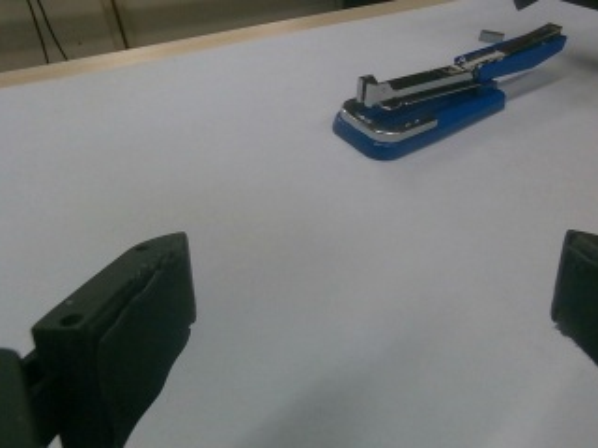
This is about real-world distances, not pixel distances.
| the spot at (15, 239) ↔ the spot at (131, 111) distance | 5.1 inches |
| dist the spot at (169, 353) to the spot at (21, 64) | 55.5 inches |
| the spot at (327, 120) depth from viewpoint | 11.2 inches |
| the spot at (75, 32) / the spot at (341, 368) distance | 56.2 inches |
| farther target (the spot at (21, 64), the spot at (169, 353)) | the spot at (21, 64) |
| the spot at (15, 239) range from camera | 8.1 inches |
